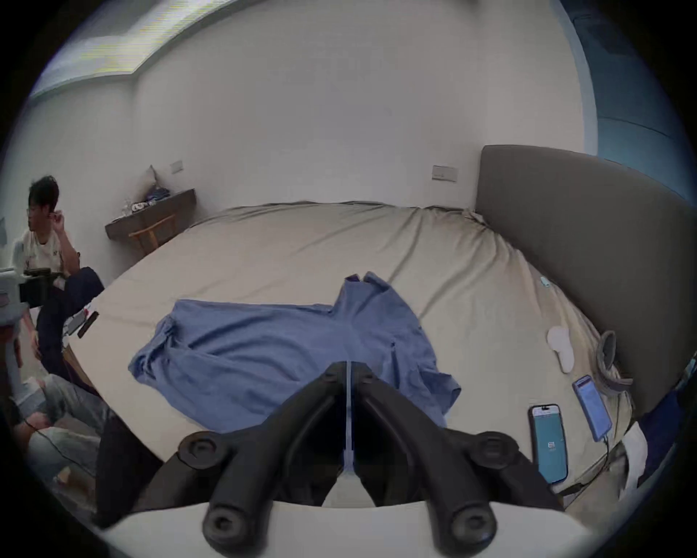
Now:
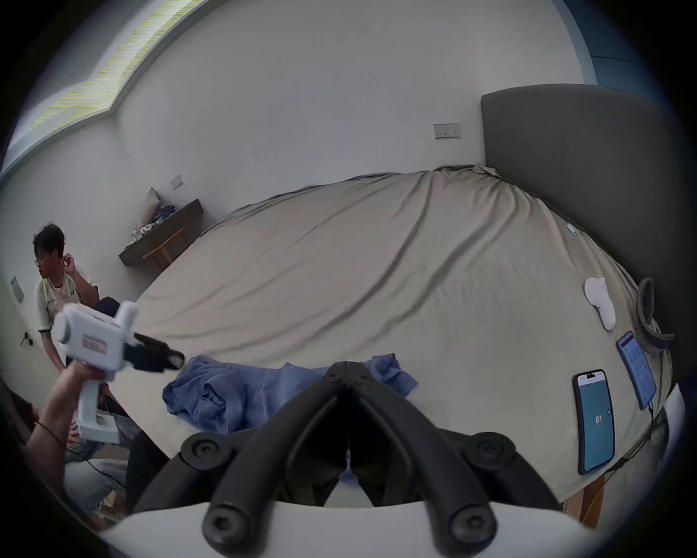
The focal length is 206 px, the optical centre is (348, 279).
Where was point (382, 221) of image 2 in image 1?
[372, 251]
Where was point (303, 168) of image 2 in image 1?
[303, 183]
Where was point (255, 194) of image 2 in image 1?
[251, 198]
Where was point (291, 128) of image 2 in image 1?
[300, 141]
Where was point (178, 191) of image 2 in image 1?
[176, 177]
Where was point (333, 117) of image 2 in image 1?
[342, 140]
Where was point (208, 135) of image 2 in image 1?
[220, 129]
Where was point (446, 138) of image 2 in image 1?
[442, 180]
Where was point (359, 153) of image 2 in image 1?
[358, 180]
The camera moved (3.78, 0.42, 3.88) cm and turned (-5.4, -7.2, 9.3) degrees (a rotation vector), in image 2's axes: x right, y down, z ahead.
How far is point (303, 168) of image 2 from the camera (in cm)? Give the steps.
Match in image 1: (303, 183)
Lens distortion: too large to triangulate
Depth by eye ≈ 126.6 cm
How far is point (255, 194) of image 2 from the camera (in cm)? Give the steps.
Match in image 1: (251, 198)
Lens distortion: too large to triangulate
Depth by eye ≈ 141.5 cm
